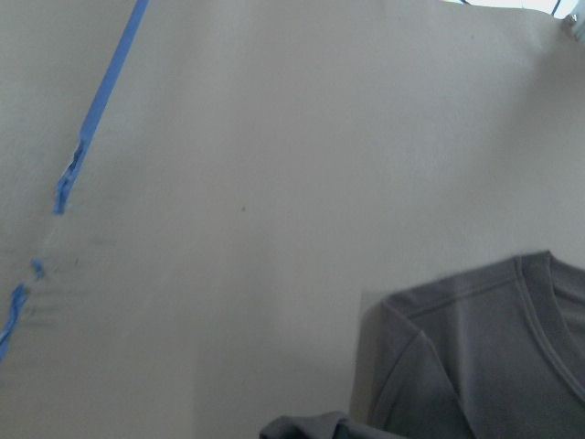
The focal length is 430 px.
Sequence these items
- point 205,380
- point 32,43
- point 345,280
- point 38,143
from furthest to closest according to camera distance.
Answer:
point 32,43
point 38,143
point 345,280
point 205,380

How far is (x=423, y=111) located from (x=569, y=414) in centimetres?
21.9

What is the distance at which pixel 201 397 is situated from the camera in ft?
0.75

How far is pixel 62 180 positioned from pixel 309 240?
0.538 feet

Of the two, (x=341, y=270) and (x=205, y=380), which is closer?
(x=205, y=380)

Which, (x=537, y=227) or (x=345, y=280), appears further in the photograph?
(x=537, y=227)

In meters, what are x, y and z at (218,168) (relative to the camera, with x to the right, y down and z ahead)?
(-0.051, -0.036, 0.288)

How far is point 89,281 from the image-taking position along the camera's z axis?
249mm

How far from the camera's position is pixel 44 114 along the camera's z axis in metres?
0.29

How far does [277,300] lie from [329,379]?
53mm

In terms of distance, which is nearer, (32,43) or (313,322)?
(313,322)

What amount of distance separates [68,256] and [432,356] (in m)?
0.22

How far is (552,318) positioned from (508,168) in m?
0.11

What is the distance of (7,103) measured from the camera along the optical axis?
0.970 ft

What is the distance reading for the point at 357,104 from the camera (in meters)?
0.32

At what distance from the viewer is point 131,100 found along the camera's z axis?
1.003 ft

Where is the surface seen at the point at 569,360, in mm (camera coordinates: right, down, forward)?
(164, 82, 251)

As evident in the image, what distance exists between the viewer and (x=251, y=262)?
26.2cm

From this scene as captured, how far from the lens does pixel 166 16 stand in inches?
13.53

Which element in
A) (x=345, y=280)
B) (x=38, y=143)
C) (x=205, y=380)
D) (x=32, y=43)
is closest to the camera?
(x=205, y=380)

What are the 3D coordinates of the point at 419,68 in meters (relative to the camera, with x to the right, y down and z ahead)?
(0.102, -0.124, 0.343)

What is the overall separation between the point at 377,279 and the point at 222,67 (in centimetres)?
19.7

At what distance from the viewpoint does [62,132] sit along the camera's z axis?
0.29 metres
